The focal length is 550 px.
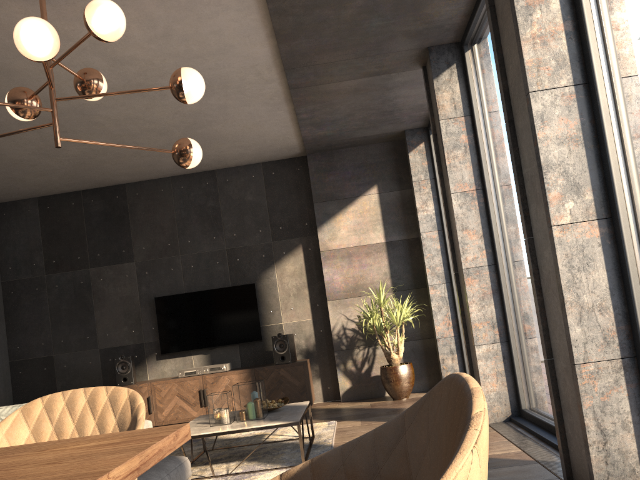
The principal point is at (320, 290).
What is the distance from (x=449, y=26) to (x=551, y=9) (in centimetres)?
185

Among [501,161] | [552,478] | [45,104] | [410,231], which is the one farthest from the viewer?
[410,231]

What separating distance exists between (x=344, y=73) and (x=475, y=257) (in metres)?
1.92

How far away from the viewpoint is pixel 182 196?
696cm

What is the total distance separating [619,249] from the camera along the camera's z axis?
2.35 metres

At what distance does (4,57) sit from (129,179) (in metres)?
3.08

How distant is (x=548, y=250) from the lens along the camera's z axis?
2.55 m

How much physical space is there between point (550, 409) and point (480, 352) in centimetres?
75

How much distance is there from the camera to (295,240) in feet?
22.5

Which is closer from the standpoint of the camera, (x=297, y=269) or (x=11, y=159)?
(x=11, y=159)

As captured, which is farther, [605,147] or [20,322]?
[20,322]

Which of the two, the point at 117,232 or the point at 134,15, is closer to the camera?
the point at 134,15

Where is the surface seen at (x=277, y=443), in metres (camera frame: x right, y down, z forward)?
(-0.34, 1.25, 4.50)

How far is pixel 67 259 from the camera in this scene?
276 inches

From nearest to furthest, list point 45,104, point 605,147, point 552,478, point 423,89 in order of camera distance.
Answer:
point 605,147 → point 552,478 → point 45,104 → point 423,89

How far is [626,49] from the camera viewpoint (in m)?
2.16

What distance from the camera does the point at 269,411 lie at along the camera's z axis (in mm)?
4257

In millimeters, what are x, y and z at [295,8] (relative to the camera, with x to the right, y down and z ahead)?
(-163, -1858, 3635)

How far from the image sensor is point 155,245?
22.8 feet

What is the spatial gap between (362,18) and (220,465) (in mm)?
3331

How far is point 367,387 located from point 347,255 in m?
1.57

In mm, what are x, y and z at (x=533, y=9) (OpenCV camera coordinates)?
(947, -1249, 2449)

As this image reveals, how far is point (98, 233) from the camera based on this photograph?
6997 mm
